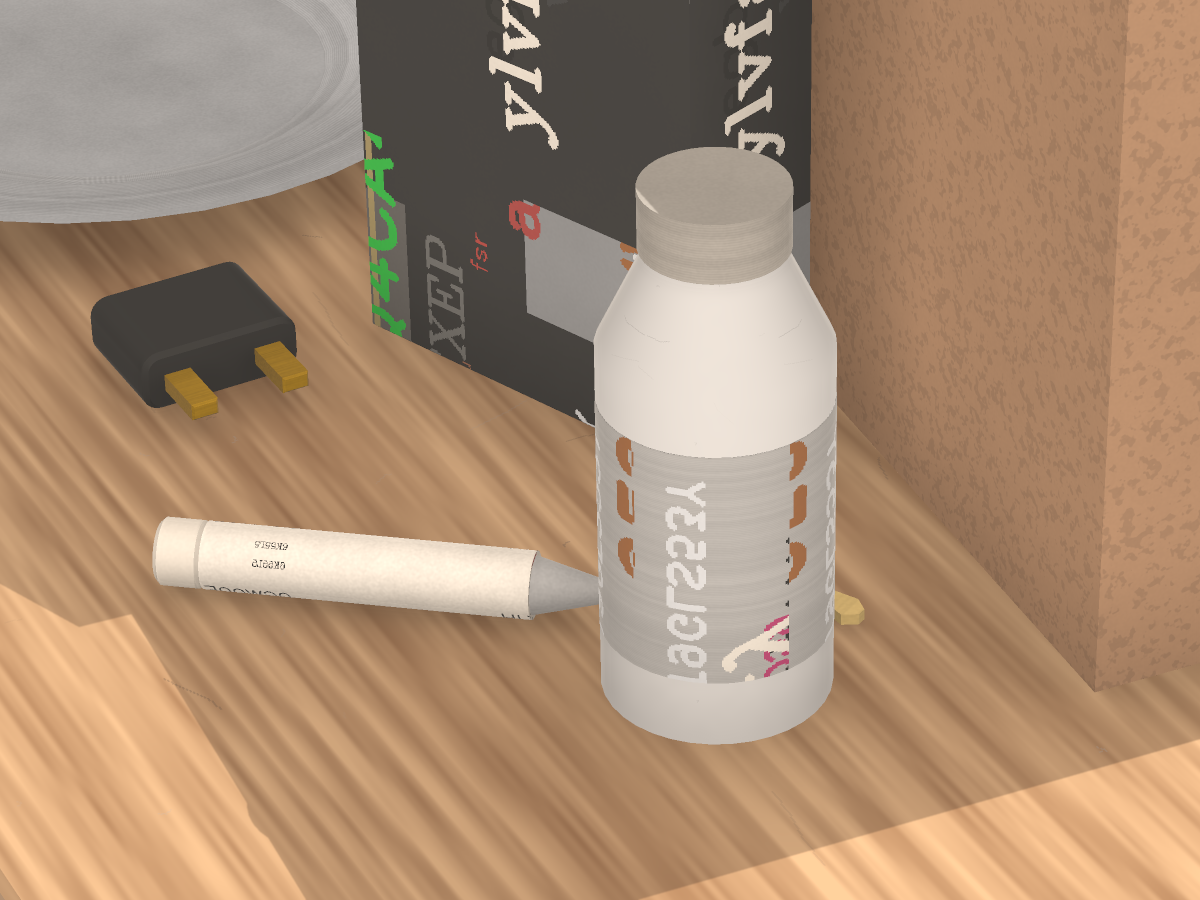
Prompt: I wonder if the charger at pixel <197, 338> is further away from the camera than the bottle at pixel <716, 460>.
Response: Yes.

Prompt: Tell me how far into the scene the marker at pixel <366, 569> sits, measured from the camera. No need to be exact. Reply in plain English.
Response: Seen from the camera, the marker at pixel <366, 569> lies at a depth of 96 cm.

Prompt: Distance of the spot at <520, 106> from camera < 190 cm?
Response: Yes.

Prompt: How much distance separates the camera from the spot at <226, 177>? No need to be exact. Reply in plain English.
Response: The spot at <226, 177> is at a depth of 110 cm.

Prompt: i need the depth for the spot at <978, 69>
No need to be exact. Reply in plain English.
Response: In this image, the depth of the spot at <978, 69> is roughly 92 cm.

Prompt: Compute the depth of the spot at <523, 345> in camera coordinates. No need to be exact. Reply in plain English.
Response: The spot at <523, 345> appears at a camera distance of 103 cm.

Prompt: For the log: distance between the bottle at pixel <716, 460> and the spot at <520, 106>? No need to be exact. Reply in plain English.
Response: The segment joining the bottle at pixel <716, 460> and the spot at <520, 106> has a length of 14 cm.

